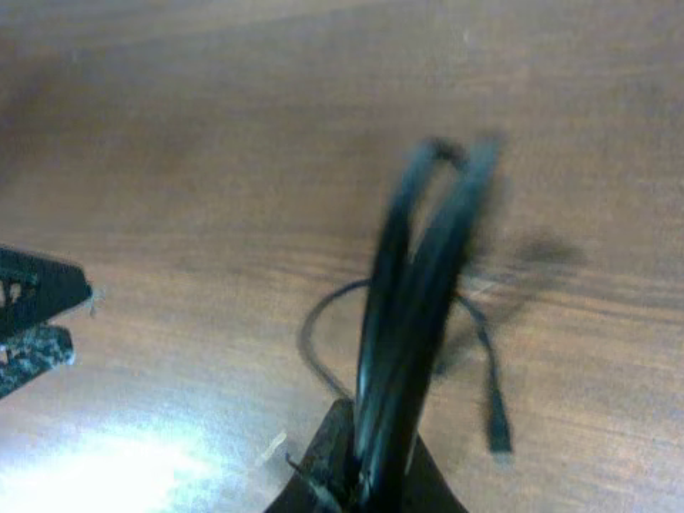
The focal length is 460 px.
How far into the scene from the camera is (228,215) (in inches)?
17.80

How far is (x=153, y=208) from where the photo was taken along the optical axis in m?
0.500

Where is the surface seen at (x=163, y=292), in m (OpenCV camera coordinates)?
(-0.173, 0.035, 0.465)

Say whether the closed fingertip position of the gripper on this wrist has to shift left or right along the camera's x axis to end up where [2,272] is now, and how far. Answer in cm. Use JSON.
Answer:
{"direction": "left", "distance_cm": 12.3}

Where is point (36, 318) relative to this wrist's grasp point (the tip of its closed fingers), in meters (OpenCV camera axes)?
(-0.115, -0.013, 0.077)

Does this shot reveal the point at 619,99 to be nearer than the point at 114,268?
Yes

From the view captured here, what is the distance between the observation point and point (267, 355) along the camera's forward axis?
0.396 metres

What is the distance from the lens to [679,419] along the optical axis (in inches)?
10.24

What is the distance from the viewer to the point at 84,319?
1.655ft

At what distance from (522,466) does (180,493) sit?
0.284 m

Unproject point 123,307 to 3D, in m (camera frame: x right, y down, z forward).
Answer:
(-0.220, 0.051, 0.483)

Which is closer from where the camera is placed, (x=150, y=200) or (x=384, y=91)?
(x=384, y=91)

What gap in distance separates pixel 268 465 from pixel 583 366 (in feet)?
0.815

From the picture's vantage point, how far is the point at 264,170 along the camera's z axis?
1.464 feet

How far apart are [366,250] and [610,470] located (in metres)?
0.226

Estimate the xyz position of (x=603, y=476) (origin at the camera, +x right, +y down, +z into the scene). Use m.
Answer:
(0.160, 0.135, 0.270)

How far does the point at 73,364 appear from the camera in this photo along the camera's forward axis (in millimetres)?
496

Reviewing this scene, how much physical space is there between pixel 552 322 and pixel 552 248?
52 mm

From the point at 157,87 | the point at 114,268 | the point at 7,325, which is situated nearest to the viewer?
the point at 7,325

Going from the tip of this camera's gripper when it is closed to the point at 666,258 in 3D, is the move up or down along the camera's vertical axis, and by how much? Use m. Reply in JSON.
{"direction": "up", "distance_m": 0.033}

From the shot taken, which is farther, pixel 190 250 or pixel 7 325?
pixel 190 250

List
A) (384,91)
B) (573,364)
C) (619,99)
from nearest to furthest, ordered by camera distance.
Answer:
(573,364) → (619,99) → (384,91)

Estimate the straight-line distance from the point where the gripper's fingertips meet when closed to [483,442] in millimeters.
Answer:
246

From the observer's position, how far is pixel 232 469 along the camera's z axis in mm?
385

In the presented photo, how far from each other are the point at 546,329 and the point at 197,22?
506 mm

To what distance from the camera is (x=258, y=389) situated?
39.2 centimetres

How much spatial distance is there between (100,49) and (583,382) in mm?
671
